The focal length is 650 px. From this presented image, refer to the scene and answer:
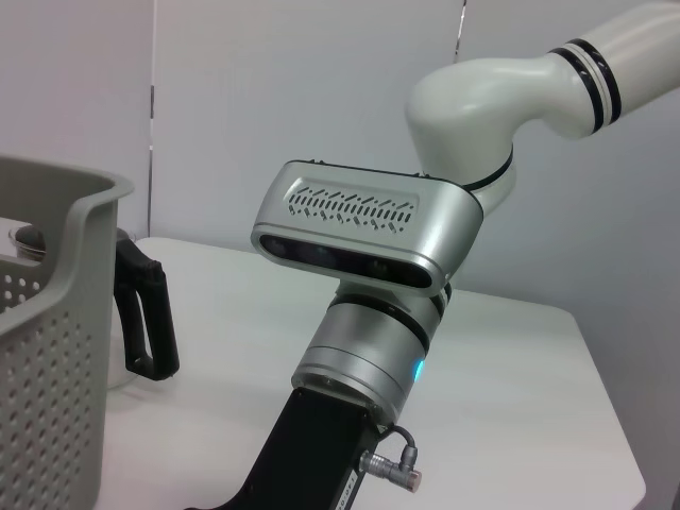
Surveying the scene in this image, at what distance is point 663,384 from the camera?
0.83 metres

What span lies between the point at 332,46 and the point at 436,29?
0.410ft

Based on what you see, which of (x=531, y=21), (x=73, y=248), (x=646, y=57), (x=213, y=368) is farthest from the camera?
(x=531, y=21)

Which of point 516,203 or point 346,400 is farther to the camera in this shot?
point 516,203

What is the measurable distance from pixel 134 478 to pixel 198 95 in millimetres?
545

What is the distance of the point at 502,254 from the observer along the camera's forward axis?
2.712ft

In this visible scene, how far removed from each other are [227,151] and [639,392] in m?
0.62

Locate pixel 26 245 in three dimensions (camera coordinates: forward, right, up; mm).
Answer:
(459, -215, 9)

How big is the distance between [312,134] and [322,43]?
0.11 m

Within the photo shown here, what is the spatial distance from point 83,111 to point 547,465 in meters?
0.58

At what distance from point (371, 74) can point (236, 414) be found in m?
0.47

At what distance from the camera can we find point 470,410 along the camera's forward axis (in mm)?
540

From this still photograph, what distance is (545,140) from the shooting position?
780 mm

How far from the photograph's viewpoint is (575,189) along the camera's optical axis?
79.0cm

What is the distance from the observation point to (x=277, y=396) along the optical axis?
520mm

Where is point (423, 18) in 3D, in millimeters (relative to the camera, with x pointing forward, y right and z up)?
(765, 107, 283)

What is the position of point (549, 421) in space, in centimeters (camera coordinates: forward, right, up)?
(54.1, 18.0, -13.5)

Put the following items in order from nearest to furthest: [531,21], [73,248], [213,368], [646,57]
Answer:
[73,248], [646,57], [213,368], [531,21]

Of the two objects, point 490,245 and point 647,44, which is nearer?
point 647,44

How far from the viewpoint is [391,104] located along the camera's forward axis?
0.80m

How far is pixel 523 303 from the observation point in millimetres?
815

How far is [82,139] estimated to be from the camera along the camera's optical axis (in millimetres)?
716
